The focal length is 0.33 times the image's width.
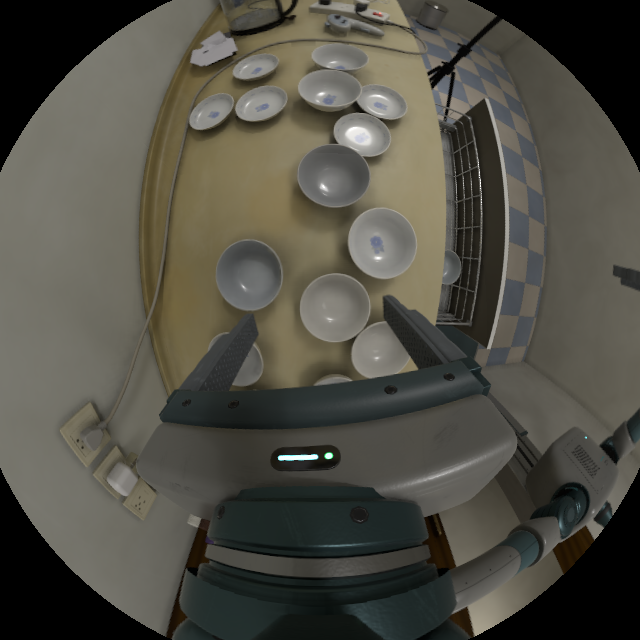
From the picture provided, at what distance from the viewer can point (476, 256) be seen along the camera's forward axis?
0.51 m

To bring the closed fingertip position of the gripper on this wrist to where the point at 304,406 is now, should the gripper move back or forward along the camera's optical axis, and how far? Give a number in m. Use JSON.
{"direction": "back", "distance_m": 0.140}

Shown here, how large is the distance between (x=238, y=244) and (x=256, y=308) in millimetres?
106

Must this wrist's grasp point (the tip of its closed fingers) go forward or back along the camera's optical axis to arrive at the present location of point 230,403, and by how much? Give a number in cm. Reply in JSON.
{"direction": "back", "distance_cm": 13.6}

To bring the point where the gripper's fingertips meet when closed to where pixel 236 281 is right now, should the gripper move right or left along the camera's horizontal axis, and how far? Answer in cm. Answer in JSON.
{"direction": "left", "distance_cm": 14.6}

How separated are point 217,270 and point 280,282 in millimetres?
106

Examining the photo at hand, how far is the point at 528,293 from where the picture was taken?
4.050ft

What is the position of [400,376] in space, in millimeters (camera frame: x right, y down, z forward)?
(31, 21, 75)

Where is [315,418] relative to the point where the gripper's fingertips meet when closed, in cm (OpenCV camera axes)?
(0.0, 3.6, -14.5)

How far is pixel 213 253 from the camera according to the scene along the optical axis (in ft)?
1.16

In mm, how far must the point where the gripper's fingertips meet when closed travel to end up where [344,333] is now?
155

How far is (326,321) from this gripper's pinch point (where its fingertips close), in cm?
16.5

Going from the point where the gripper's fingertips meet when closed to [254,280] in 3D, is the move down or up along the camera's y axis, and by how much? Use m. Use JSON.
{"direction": "up", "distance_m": 0.065}

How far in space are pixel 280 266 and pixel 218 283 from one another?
0.11 meters

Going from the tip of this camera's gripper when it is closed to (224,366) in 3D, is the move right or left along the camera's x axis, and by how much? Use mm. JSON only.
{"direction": "left", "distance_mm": 64}

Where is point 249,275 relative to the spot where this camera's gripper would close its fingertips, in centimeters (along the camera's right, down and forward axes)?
(-12.3, -7.4, 14.8)

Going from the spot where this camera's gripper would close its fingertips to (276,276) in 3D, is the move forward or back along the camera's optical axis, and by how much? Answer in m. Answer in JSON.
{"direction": "forward", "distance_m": 0.142}

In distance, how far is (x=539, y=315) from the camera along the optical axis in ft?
4.14

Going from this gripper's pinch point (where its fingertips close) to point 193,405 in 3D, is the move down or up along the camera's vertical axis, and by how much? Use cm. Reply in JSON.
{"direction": "down", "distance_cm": 4.0}

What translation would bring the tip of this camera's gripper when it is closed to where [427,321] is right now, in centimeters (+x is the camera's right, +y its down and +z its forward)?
(7.6, 0.6, -7.3)
